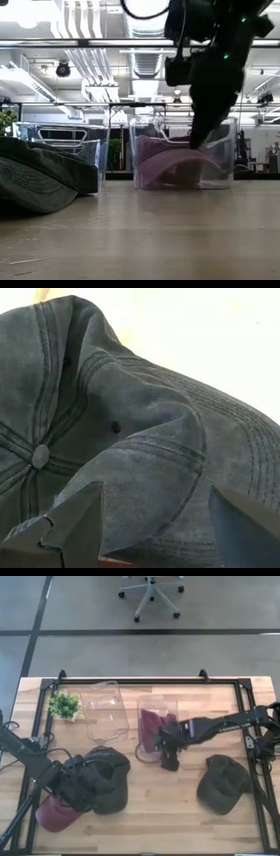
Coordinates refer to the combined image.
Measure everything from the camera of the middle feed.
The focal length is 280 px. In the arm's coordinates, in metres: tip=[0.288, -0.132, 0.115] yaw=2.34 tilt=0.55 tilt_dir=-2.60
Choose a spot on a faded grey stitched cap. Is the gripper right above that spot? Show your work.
Faded grey stitched cap: pixel (72, 425)
Where the gripper would land: (129, 497)
Offset right in the picture ~ -0.040 m
Offset up in the picture ~ 0.043 m
Picture right, in the arm's axes = (cos(yaw), sin(yaw)) = (cos(2.34), sin(2.34)) = (-0.696, 0.718)
Picture up, in the arm's axes = (-sin(yaw), cos(yaw)) = (-0.718, -0.696)
Move = offset right * picture right + offset up * picture up = -0.040 * (-0.696, 0.718) + 0.043 * (-0.718, -0.696) = (-0.003, -0.059) m
Goal = tip + move = (0.288, -0.132) + (-0.003, -0.059) = (0.285, -0.191) m
Length of the move = sqrt((-0.003)**2 + (-0.059)**2) = 0.059 m
Lined up (within 0.02 m)? 0.059 >= 0.02, so no
